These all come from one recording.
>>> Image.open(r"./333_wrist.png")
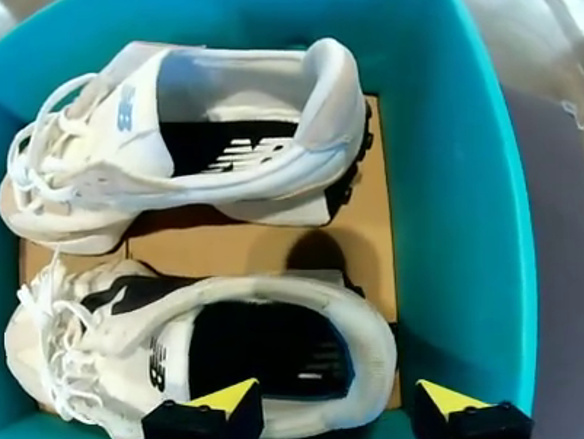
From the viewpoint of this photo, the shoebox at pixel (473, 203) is 12 centimeters away.
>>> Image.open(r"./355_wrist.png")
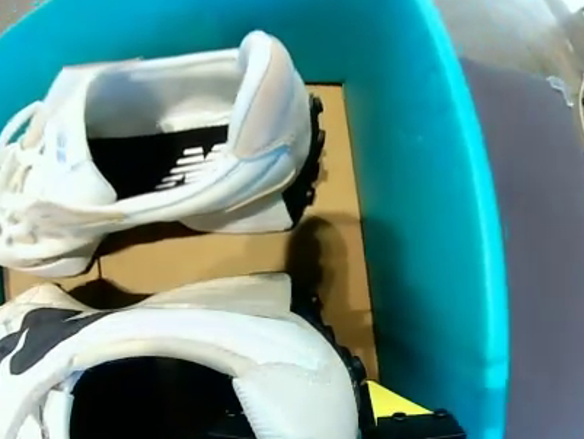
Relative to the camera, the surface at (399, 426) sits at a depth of 7 centimeters.
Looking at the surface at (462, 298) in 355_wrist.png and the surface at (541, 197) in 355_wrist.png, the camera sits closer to the surface at (462, 298) in 355_wrist.png.
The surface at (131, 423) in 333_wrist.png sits 10 centimeters from the camera.
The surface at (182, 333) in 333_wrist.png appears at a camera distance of 11 centimeters.
